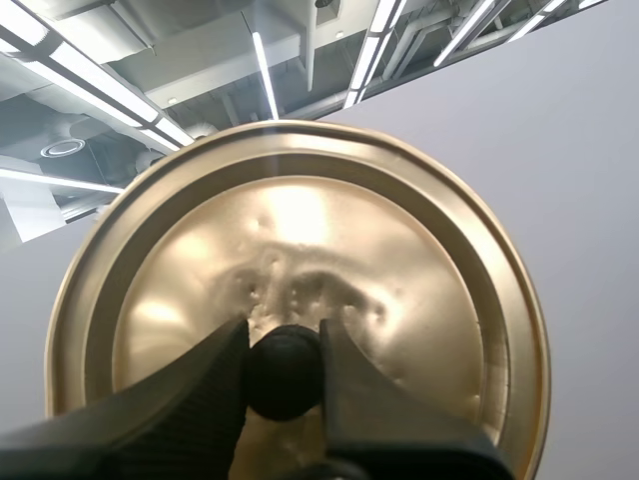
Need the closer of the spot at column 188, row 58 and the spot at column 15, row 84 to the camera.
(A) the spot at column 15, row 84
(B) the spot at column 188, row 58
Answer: A
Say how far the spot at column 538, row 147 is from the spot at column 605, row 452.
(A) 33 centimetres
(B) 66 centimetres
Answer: A
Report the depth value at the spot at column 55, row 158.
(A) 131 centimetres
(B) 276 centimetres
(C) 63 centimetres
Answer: B
